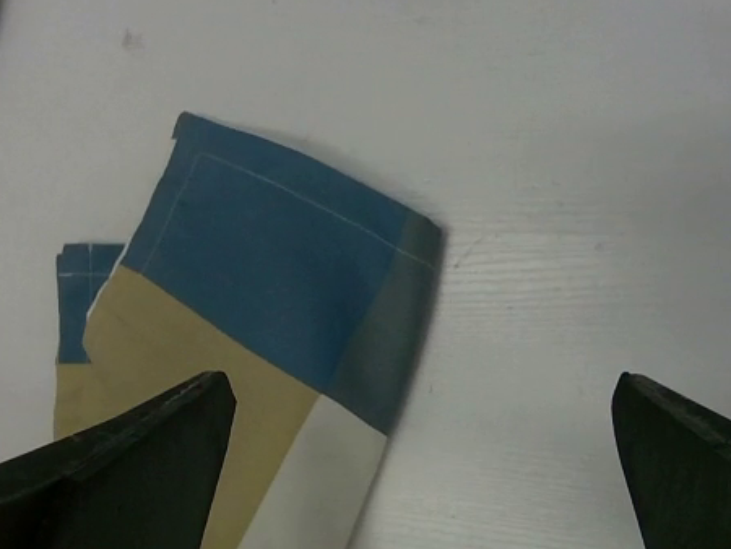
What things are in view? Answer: A folded blue, tan and white cloth-like item lies on a pale surface, with two dark gripper fingers at the bottom edge.
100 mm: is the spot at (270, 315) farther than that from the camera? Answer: Yes.
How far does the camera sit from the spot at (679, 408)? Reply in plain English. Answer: The spot at (679, 408) sits about 109 mm away.
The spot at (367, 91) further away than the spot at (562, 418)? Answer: Yes.
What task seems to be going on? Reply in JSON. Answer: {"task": "handling or folding a cloth"}
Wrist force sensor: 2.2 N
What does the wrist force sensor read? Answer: 2.2 N
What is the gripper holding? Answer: Nothing that can be seen
